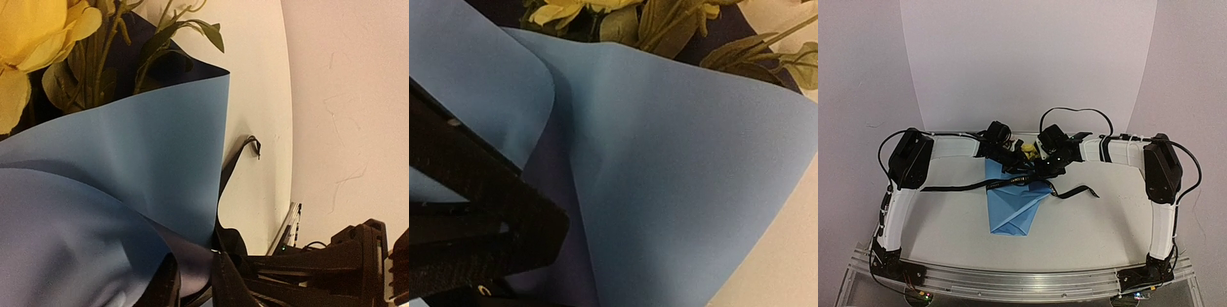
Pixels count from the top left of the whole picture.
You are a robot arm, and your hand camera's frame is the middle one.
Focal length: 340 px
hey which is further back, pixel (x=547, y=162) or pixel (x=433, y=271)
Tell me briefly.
Pixel (x=547, y=162) is the more distant one.
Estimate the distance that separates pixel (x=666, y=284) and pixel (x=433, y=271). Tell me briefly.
Somewhere around 87 millimetres.
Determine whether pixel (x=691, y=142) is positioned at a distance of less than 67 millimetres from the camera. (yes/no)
no
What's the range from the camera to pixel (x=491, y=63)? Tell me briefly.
That's 143 millimetres.
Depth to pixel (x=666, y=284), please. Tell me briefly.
123 millimetres or so.
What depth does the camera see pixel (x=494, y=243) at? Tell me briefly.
Roughly 79 millimetres from the viewpoint.
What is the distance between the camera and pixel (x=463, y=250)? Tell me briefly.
Depth: 74 millimetres.
